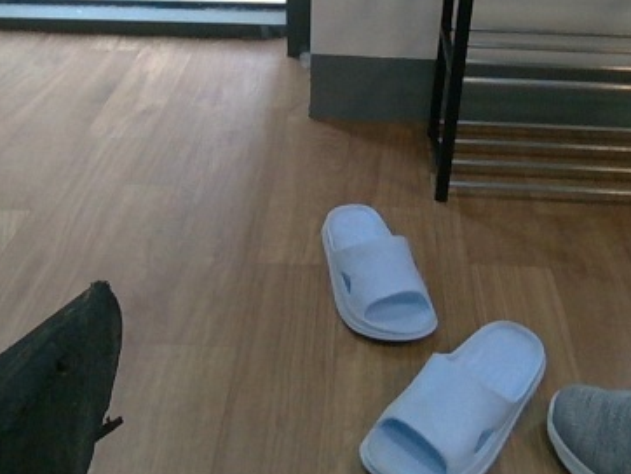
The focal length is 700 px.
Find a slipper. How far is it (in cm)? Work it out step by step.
Location: (433, 443)
Edges: (418, 374), (501, 446)
Apparent size = sqrt((501 - 418)^2 + (446 - 374)^2) = 110 px
Actual size ≈ 9.2 cm
Distance = focal length * actual size / apparent size = 700 * 9.2 / 110 = 58.5 cm
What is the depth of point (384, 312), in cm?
74.4
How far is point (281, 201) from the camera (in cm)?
95.6
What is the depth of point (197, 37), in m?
1.461
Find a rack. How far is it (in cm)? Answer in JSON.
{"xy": [487, 155], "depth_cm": 101.2}
